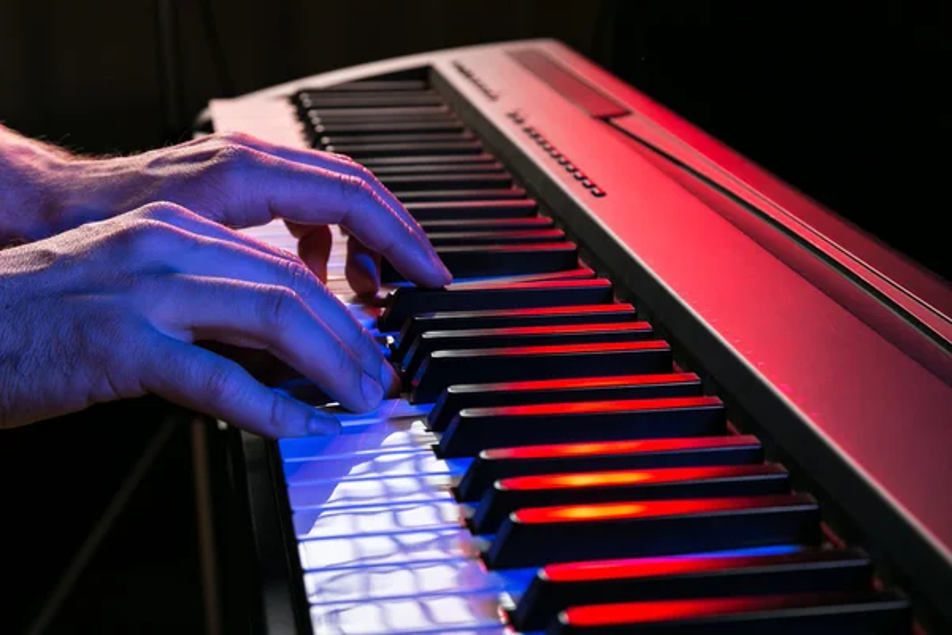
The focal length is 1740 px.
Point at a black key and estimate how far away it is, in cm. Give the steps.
Pixel: (652, 529)
Edge pixels: (487, 548), (817, 516)
Span in the image = √((817 - 487)² + (548 - 516)²) = 332 px
Actual span ≈ 9.0 cm
Depth = focal length · actual span / span in the image = 1740 · 9.0 / 332 = 47.2 cm
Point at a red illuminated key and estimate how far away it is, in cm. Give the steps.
Pixel: (687, 580)
Edge pixels: (519, 599), (871, 567)
Span in the image = √((871 - 519)² + (599 - 567)²) = 353 px
Actual span ≈ 9.2 cm
Depth = focal length · actual span / span in the image = 1740 · 9.2 / 353 = 45.3 cm
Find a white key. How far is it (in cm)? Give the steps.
Pixel: (400, 581)
Edge pixels: (305, 586), (502, 577)
Span in the image = √((502 - 305)² + (586 - 577)²) = 197 px
Actual span ≈ 5.3 cm
Depth = focal length · actual span / span in the image = 1740 · 5.3 / 197 = 46.8 cm
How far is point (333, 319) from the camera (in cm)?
57.3
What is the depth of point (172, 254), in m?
0.56
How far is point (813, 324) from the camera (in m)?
0.55
